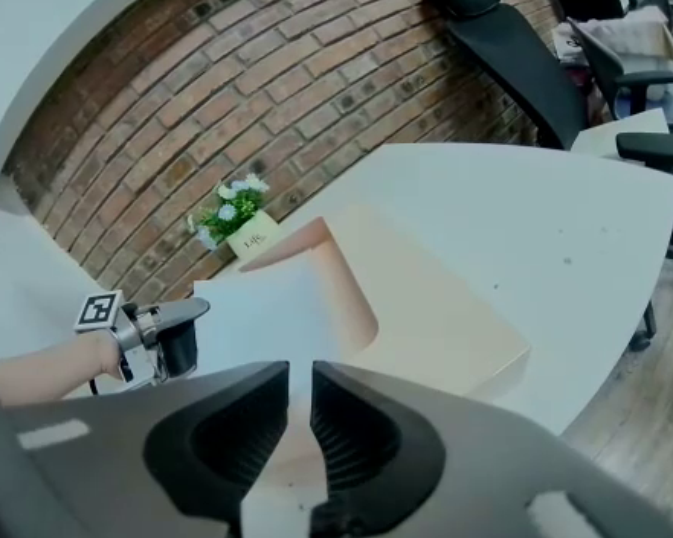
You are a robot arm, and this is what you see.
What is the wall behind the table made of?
Reddish-brown bricks
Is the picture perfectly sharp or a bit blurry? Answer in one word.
Blurry
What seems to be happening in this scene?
Two grippers seem to be handling a pale, flat-sided object on a table.
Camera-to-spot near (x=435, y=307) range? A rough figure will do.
About 5 inches from the camera.
